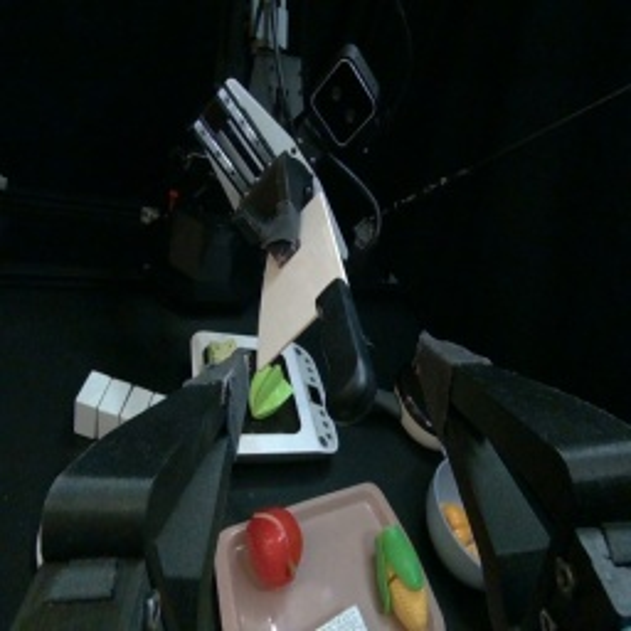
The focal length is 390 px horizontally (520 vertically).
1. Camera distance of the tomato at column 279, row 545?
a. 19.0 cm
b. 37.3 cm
b
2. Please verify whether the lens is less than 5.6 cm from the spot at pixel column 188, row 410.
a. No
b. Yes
a
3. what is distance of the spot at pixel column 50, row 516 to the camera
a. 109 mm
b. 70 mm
b
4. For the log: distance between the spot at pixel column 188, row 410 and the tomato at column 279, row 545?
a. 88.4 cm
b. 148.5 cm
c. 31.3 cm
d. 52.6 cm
c
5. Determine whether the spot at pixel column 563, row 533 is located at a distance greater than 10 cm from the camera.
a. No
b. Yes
a
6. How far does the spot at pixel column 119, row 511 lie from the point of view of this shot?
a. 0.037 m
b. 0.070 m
b
